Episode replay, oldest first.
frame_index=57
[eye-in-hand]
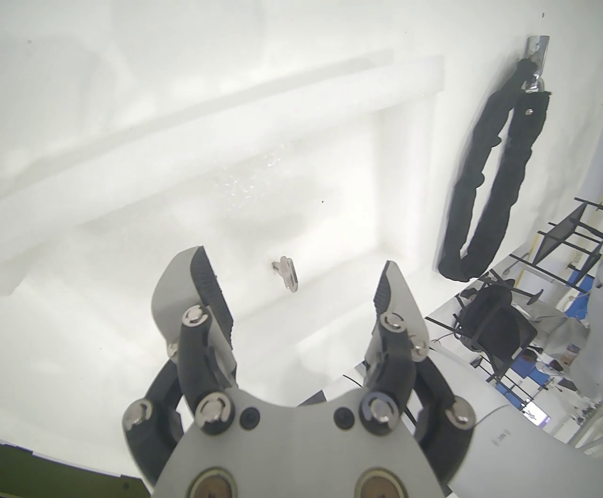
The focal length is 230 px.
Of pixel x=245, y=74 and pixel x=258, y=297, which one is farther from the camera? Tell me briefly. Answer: Pixel x=258, y=297 is the farther one.
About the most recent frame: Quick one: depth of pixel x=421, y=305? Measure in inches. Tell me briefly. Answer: 14.1 in.
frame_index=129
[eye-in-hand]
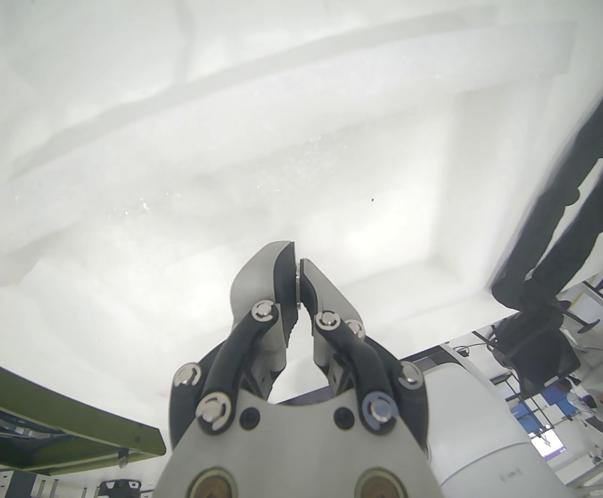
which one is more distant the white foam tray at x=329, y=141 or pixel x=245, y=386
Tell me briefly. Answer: The white foam tray at x=329, y=141 is farther.
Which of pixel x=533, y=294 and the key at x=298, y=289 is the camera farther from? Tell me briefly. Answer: Pixel x=533, y=294, I'd say.
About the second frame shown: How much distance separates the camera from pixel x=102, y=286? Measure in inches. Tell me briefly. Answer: Estimated at 5.6 in.
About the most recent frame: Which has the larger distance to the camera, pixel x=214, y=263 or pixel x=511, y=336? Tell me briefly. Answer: The more distant is pixel x=511, y=336.
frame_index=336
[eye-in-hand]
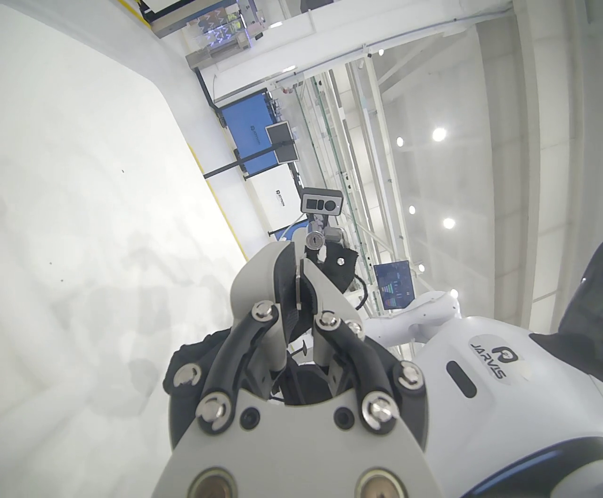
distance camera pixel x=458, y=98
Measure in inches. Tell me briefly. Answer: Its depth is about 132.9 in.
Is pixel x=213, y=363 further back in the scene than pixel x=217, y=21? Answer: No.
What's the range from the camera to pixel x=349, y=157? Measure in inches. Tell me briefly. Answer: About 208.1 in from the camera.
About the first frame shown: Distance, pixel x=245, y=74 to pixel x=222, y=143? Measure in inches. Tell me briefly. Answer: It comes to 2.0 in.
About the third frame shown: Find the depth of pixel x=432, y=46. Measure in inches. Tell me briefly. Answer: Roughly 133.9 in from the viewpoint.
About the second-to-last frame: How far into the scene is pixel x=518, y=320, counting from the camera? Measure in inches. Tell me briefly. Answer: 58.4 in from the camera.
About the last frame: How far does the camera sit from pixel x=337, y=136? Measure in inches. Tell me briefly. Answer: That's 202.0 in.
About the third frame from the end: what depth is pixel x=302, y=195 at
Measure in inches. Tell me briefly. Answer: Around 6.4 in.
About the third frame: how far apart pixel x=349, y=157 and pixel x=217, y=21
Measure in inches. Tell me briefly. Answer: About 136.1 in.
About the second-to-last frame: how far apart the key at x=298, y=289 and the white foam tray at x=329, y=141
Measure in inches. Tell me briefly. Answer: approx 3.1 in
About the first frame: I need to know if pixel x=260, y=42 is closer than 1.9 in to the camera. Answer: No.
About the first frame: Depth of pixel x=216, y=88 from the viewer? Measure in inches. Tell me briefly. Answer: About 4.7 in from the camera.
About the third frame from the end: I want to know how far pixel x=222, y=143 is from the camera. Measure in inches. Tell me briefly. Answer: Its depth is about 4.1 in.
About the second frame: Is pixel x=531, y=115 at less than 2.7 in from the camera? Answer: No.
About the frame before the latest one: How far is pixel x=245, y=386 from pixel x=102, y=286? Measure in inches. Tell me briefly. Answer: The distance is about 5.3 in.
